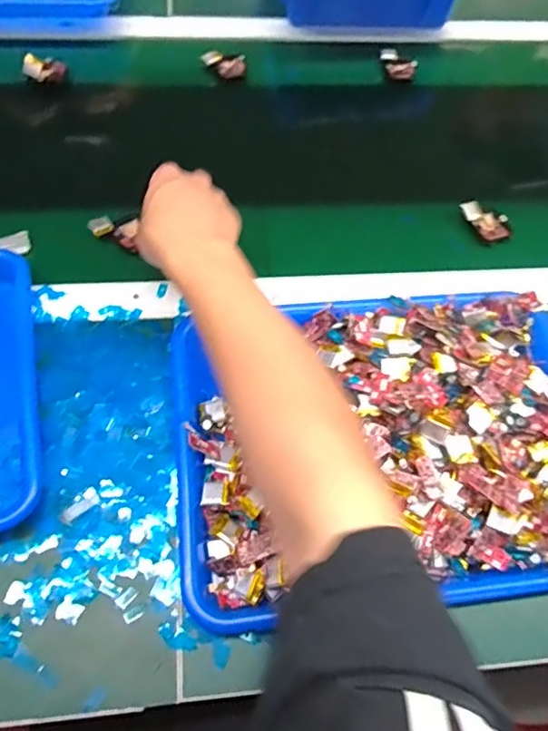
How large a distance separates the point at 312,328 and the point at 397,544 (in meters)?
0.24

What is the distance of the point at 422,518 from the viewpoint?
375 mm

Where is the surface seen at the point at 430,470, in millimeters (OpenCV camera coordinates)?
(111, 75, 379)

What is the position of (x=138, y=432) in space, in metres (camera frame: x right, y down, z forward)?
(-0.110, 0.054, 0.432)

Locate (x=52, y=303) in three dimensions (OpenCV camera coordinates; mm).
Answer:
(-202, -56, 484)

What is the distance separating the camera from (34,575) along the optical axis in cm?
37.8

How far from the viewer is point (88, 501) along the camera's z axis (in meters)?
0.41

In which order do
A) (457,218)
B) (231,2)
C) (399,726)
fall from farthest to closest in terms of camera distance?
(231,2), (457,218), (399,726)

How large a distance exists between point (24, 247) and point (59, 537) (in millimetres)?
280

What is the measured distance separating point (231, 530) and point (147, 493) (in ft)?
0.25

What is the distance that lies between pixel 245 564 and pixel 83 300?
0.913ft

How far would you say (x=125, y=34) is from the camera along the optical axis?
69.8 centimetres

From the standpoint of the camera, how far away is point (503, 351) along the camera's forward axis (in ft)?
1.48

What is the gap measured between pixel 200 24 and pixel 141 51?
0.09m

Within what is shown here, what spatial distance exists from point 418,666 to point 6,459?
1.097 ft

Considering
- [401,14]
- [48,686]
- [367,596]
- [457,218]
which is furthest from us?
[401,14]

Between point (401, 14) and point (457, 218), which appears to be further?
point (401, 14)

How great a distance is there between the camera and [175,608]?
0.37 meters

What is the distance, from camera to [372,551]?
0.24 metres

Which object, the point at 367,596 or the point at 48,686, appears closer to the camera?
the point at 367,596

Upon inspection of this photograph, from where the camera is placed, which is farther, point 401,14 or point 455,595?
point 401,14

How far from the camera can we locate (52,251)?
51.6 cm

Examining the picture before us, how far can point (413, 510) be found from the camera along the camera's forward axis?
37.7 cm
